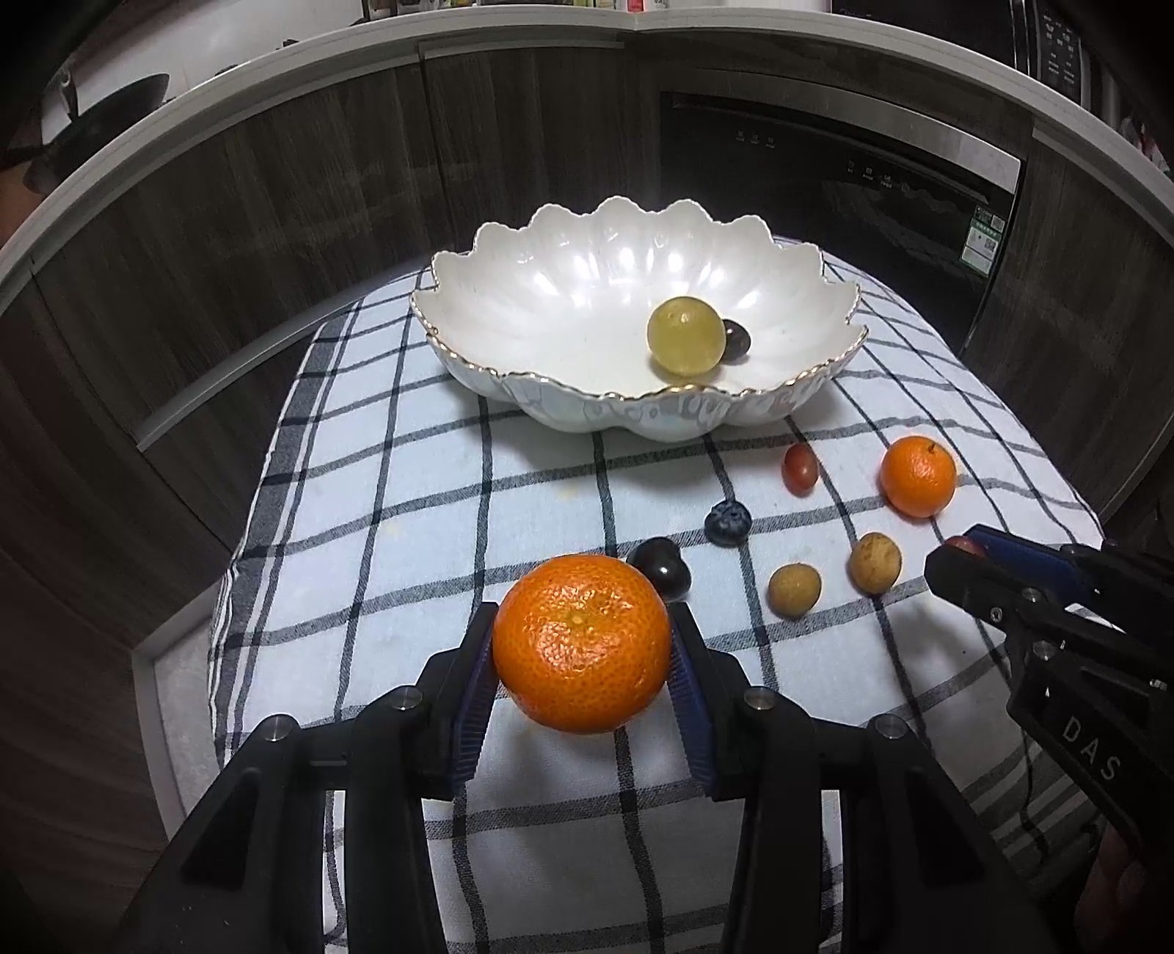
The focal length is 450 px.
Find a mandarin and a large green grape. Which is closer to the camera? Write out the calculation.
Mandarin: pixel (582, 643), depth: about 9.1 cm
Large green grape: pixel (687, 336), depth: about 23.7 cm
Comparison: 9.1 < 23.7
Closer: mandarin
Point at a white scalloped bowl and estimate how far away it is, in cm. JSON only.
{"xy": [558, 323], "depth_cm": 31.4}
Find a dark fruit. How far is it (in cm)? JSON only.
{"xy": [736, 342], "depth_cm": 26.4}
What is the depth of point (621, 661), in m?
0.091
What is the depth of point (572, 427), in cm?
20.6
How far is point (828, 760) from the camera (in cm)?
6.1
